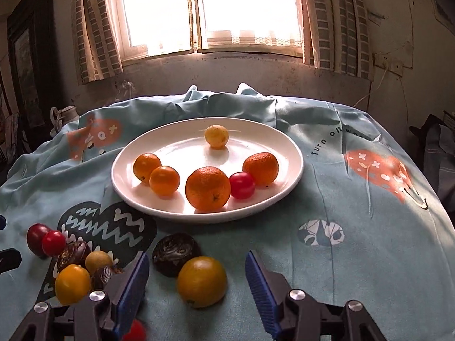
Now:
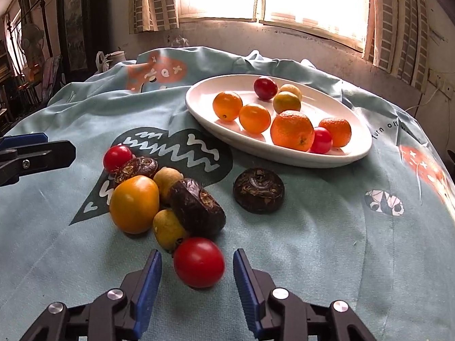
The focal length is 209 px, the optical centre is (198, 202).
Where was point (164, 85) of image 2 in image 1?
[102, 149]
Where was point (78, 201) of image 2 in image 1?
[38, 283]
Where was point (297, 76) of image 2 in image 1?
[229, 109]
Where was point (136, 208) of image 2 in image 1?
[72, 294]
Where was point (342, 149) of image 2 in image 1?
[272, 184]
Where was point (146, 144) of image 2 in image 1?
[84, 222]
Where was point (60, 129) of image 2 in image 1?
[18, 209]
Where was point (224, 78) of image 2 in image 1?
[150, 134]
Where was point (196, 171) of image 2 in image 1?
[122, 248]
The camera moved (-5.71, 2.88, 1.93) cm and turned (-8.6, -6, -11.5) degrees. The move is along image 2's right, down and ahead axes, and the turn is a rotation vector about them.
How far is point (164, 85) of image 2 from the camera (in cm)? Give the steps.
Same point in image 1: (102, 149)
Lens distortion: too large to triangulate
Depth by eye ~ 35.0 cm
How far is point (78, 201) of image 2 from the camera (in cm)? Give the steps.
Same point in image 1: (38, 283)
Lens distortion: too large to triangulate
Depth by eye ~ 17.7 cm
